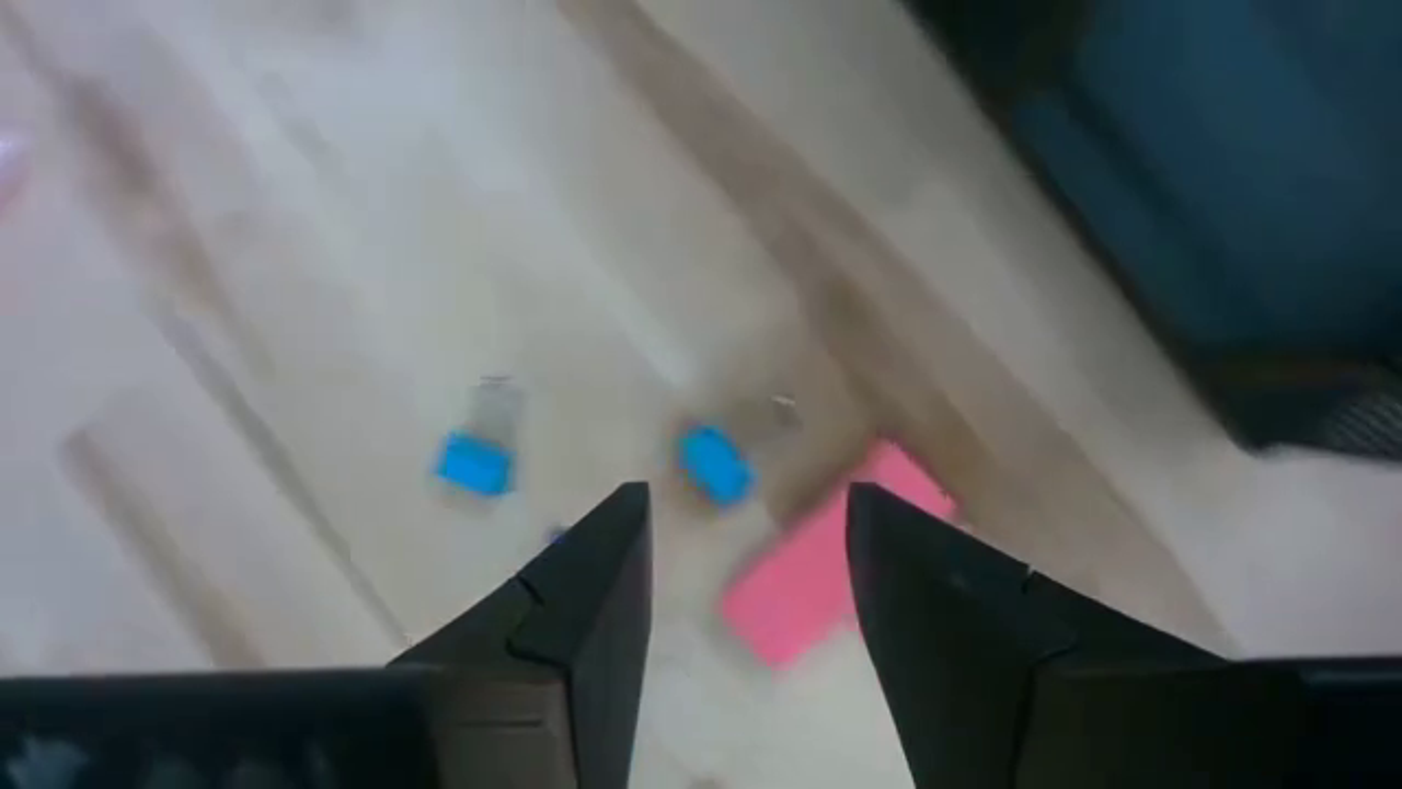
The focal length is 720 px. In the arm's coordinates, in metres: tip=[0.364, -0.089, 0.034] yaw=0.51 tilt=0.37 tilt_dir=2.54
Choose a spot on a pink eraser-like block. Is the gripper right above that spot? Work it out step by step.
Pink eraser-like block: pixel (785, 603)
Going straight down, the gripper lands at: (783, 473)
Gap right in the picture ≈ 0.001 m
Gap up in the picture ≈ -0.026 m
Picture right, in the arm's axes = (cos(yaw), sin(yaw)) = (cos(0.51), sin(0.51)) = (0.873, 0.488)
Picture up, in the arm's axes = (-sin(yaw), cos(yaw)) = (-0.488, 0.873)
Move = gap right · picture right + gap up · picture up = 0.001 · (0.873, 0.488) + (-0.026) · (-0.488, 0.873) = (0.014, -0.022) m
Goal = tip + move = (0.364, -0.089) + (0.014, -0.022) = (0.378, -0.111) m
Length of the move = √(0.014² + (-0.022)²) = 0.026 m
Lined up (within 0.02 m)? 0.026 ≥ 0.02, so no
